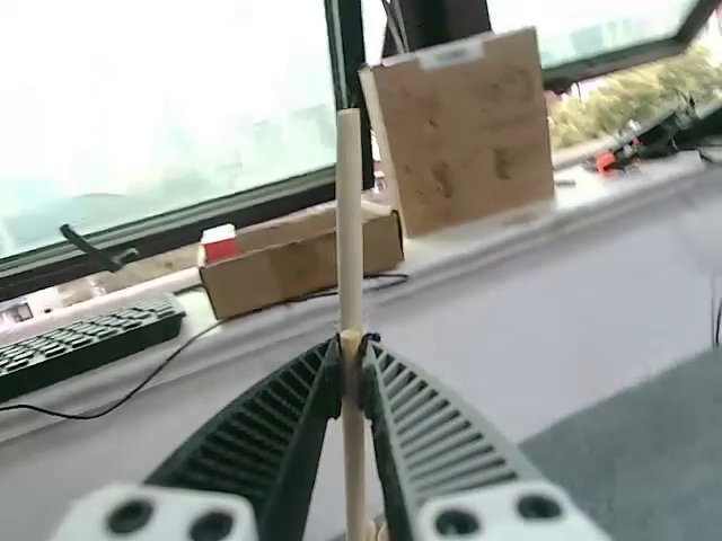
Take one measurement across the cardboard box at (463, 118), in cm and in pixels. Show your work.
True size ≈ 19.4 cm
Endpoints: (445, 44), (487, 214)
Size in pixels = √((487 - 445)² + (214 - 44)²) = 175 px
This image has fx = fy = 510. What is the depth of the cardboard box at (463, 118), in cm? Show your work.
Depth = focal length · true size / size in pixels = 510 · 19.4 / 175 = 56.5 cm
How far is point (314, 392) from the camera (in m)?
0.11
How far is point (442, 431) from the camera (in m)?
0.10
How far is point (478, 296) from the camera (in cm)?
56.6
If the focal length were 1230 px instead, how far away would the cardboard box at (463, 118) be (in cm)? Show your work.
Depth = focal length · true size / size in pixels = 1230 · 19.4 / 175 = 136.4 cm
